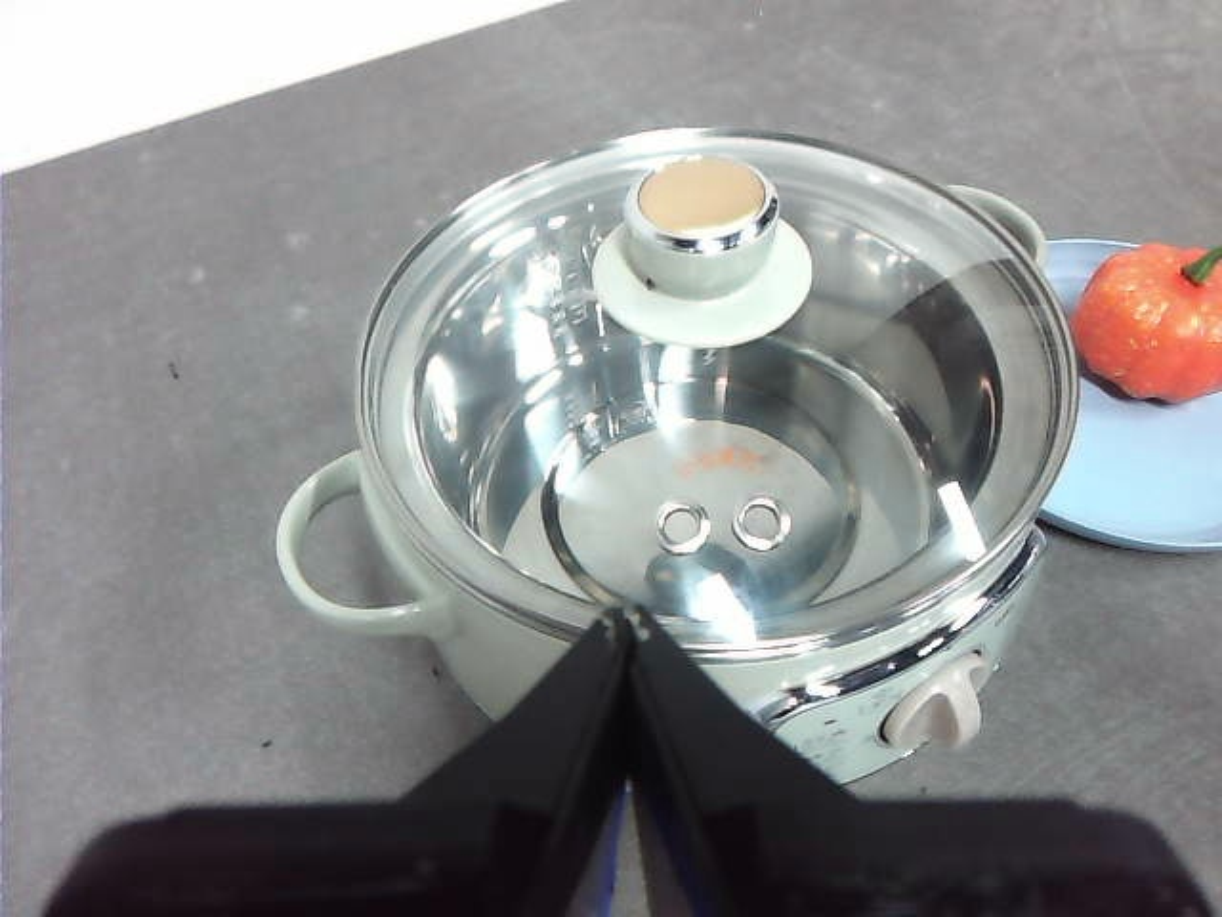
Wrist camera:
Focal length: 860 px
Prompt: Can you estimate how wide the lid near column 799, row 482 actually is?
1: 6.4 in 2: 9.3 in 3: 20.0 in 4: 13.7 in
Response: 2

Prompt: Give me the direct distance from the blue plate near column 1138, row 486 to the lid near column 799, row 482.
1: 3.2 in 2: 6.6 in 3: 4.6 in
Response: 2

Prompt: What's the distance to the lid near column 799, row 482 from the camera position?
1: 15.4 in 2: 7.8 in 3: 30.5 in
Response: 1

